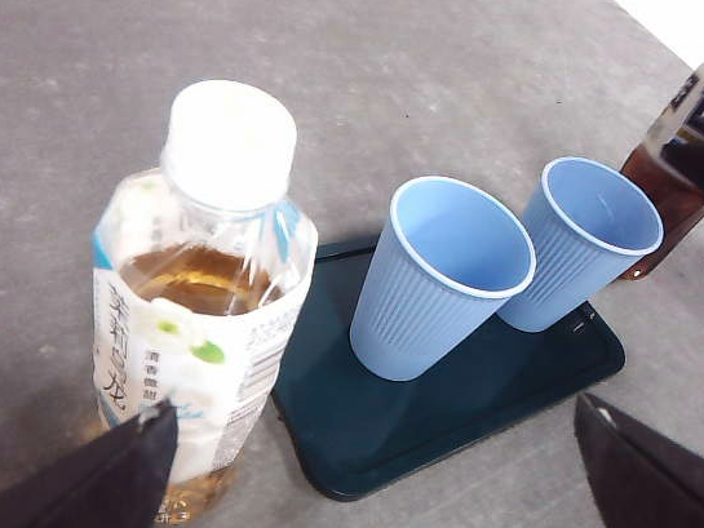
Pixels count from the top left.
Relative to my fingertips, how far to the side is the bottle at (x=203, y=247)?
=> left by 4.9 centimetres
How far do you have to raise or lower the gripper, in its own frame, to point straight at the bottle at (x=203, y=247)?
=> up by 2.1 centimetres
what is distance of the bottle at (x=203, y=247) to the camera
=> 16.0 centimetres
